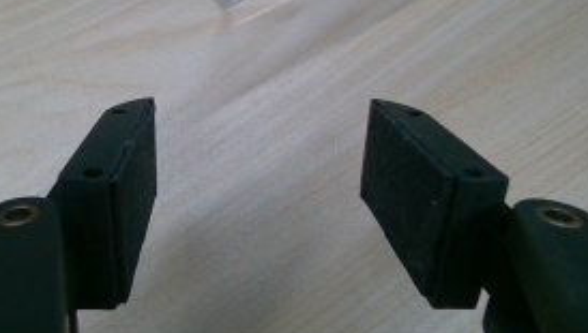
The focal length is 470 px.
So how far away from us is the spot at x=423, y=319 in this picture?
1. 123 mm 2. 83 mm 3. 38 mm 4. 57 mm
1
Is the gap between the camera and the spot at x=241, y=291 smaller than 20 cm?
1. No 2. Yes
2
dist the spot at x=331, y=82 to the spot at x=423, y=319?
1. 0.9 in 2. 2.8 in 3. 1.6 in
2
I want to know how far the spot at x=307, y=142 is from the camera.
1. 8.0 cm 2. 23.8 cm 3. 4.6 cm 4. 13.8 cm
4
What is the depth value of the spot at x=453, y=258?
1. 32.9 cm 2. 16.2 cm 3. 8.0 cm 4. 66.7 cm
3
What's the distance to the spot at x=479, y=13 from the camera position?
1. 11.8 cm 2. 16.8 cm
2
